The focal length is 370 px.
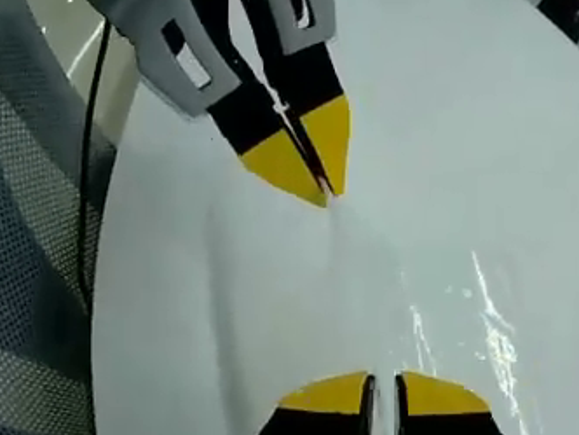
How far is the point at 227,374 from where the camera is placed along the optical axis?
192 millimetres

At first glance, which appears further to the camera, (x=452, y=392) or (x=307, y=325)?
(x=307, y=325)

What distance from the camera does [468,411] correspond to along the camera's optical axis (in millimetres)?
75

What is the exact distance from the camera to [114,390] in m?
0.172

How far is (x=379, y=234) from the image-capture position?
266mm

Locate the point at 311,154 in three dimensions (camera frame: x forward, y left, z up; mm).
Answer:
(154, -9, 26)

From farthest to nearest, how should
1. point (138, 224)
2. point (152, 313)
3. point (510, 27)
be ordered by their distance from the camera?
point (510, 27) → point (138, 224) → point (152, 313)

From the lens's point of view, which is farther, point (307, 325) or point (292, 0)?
point (307, 325)

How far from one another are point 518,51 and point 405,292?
0.662 metres

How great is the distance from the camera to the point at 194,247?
0.762 feet

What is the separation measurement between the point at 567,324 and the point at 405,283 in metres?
0.166

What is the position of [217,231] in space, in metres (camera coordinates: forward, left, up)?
(0.241, 0.048, -0.010)

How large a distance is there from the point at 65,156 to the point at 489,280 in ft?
1.101

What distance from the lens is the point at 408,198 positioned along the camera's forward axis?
29.3 centimetres

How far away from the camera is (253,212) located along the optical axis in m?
0.256

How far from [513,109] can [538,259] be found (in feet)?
0.869

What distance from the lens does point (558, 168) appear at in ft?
1.244

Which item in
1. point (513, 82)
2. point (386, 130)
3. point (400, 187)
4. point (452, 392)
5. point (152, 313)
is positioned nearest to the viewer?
point (452, 392)

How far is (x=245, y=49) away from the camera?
1.200 ft

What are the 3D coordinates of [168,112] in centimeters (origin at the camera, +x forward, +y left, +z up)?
(29.1, 10.6, 8.4)

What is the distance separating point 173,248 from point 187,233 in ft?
0.048

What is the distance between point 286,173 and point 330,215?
4.73 inches
